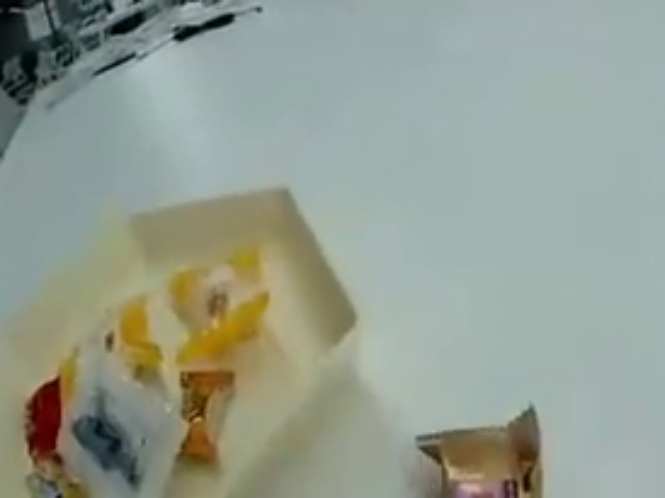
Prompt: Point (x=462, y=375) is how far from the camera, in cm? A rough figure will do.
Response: Estimated at 19cm.

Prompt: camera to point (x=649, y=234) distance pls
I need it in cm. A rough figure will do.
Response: Approximately 22cm.

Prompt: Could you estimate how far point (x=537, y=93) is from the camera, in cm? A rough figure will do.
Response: Its depth is about 38cm.

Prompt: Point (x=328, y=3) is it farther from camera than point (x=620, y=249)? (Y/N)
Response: Y

